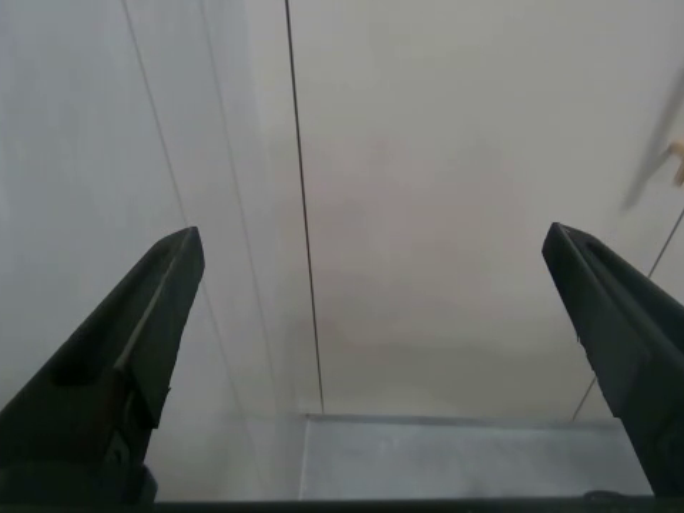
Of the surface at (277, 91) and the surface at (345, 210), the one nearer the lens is the surface at (277, 91).
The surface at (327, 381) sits 711 millimetres from the camera.
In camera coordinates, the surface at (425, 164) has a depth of 482 millimetres.
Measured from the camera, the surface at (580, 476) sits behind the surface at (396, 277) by 205 millimetres.
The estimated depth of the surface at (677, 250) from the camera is 547 millimetres.
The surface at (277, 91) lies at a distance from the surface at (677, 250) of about 496 millimetres.
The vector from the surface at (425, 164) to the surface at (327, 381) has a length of 383 millimetres.
